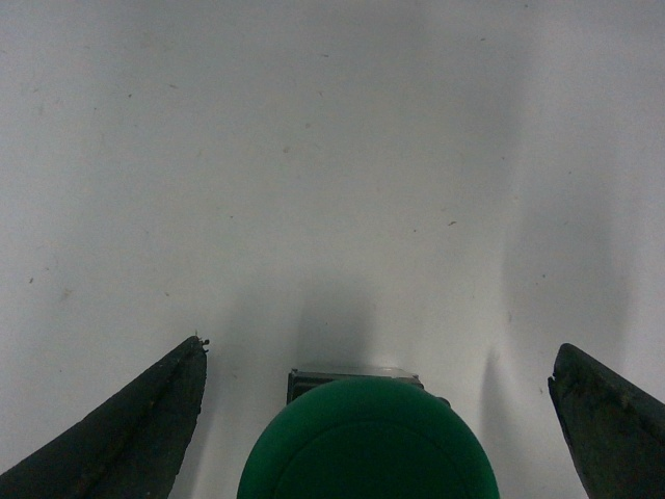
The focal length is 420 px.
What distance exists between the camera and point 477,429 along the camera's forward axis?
131 millimetres

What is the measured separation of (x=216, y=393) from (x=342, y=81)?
115 millimetres

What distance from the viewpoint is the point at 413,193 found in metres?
0.144

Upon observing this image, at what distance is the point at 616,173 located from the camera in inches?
5.92

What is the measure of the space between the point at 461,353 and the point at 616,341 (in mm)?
54

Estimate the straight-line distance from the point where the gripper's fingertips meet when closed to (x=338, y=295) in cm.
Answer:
3.8

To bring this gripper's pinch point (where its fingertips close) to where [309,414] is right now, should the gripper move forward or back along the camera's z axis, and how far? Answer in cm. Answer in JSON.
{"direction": "back", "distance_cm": 3.4}

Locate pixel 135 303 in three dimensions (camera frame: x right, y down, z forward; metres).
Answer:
(-0.066, 0.015, 0.133)

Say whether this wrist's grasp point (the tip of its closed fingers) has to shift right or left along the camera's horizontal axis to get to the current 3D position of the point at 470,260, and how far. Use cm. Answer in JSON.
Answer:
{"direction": "right", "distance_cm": 3.5}

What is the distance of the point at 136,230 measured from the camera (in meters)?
0.137

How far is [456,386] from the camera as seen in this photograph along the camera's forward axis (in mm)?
133

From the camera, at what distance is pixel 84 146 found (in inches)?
5.59

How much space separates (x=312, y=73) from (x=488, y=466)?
0.135 meters

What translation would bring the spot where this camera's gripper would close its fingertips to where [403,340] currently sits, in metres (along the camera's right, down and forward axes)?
(0.012, 0.004, 0.033)

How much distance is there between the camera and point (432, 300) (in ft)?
0.452

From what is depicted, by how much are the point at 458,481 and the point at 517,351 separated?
0.082m

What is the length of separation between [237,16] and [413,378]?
0.470ft

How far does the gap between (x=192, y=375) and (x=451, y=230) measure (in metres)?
0.095

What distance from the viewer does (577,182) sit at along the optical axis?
14.9 centimetres

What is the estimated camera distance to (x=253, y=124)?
0.146 metres

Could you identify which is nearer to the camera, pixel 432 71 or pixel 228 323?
pixel 228 323

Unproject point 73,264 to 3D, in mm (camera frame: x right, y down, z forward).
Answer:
(-87, 2, 135)

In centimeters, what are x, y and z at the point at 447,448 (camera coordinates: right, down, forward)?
(1.8, 3.1, 6.7)
